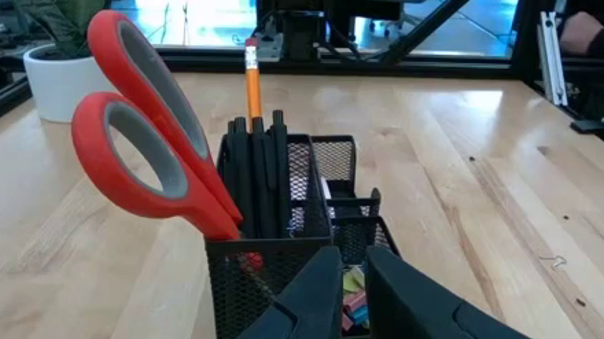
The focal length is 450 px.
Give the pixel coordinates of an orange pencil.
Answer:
(253, 80)

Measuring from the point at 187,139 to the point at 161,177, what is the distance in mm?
23

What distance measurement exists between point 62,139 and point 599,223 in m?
0.543

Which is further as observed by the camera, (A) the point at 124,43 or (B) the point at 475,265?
(B) the point at 475,265

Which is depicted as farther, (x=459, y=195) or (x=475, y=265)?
(x=459, y=195)

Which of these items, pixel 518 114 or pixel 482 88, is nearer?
pixel 518 114

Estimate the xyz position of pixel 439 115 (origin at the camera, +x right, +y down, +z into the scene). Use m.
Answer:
(0.180, -0.070, 0.580)

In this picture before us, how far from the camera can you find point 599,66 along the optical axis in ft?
2.336

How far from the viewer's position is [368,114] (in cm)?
58.0

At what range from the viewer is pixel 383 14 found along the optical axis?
108.6cm

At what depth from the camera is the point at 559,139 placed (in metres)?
0.522

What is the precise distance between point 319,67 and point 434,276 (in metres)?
0.475

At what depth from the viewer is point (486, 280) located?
1.021ft

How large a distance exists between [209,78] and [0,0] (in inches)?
150.37

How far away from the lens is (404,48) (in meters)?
0.711

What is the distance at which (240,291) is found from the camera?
0.206 metres

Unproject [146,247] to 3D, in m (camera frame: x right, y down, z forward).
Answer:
(-0.119, 0.060, 0.338)

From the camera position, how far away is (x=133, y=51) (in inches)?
6.45
